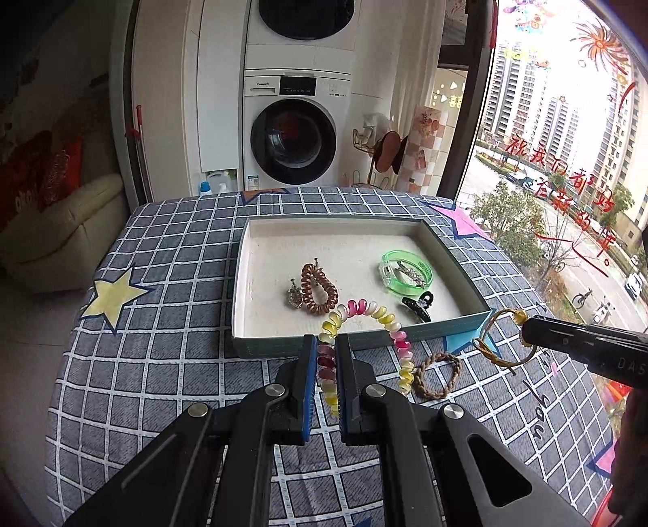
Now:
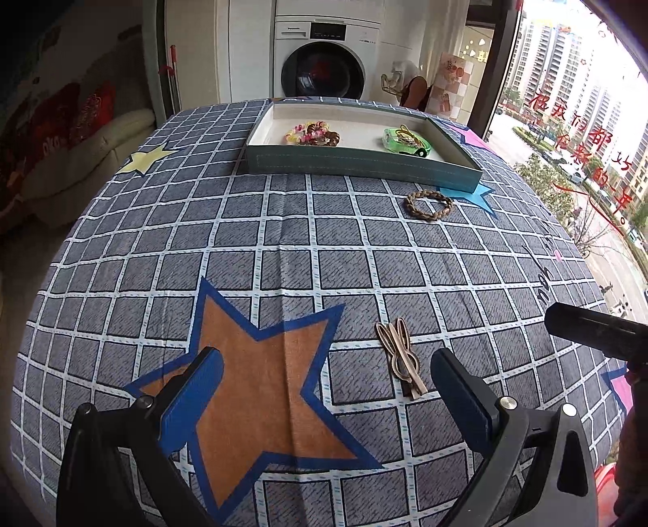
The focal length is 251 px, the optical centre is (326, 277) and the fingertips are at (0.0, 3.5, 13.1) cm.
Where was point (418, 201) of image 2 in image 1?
[428, 372]
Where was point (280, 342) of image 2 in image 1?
out of view
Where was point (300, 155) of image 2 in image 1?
[297, 344]
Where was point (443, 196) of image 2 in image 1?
[451, 355]
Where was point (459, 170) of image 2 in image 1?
[468, 319]
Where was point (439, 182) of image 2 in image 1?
[446, 332]
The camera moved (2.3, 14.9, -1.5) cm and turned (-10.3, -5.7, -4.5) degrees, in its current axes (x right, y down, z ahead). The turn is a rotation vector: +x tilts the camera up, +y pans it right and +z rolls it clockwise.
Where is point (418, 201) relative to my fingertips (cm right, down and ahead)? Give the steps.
Match in image 1: (428, 372)
Lens distortion: too large to triangulate
Estimated depth ~ 25.5 cm
Right of the camera ~ 10.2 cm
Down from the camera ~ -8.4 cm
Offset = (right, down, depth) - fingertips = (10.2, -8.4, 25.5) - (0.0, 3.5, 13.1) = (10.2, -11.9, 12.4) cm
Would closing now pinch that exact spot? no
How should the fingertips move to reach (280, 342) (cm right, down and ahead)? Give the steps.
Match in image 1: out of view, so can't triangulate
Estimated depth ~ 15.0 cm
Right of the camera ~ -2.9 cm
Down from the camera ~ 4.0 cm
Offset = (right, down, depth) - fingertips = (-2.9, 4.0, 15.0) - (0.0, 3.5, 13.1) = (-2.9, 0.5, 1.9) cm
Would closing now pinch that exact spot? no
